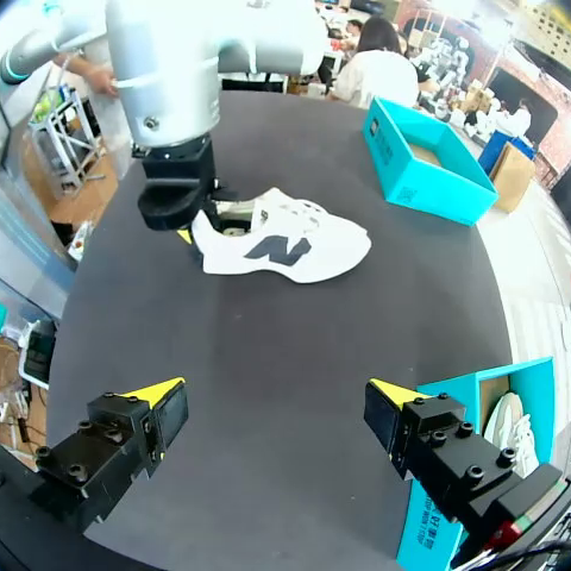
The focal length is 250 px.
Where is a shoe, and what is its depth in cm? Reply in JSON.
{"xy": [282, 234], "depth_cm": 33.9}
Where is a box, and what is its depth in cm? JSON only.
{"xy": [455, 190], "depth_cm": 44.1}
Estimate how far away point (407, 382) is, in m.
0.357
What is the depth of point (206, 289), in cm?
39.4
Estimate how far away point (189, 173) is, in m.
0.233
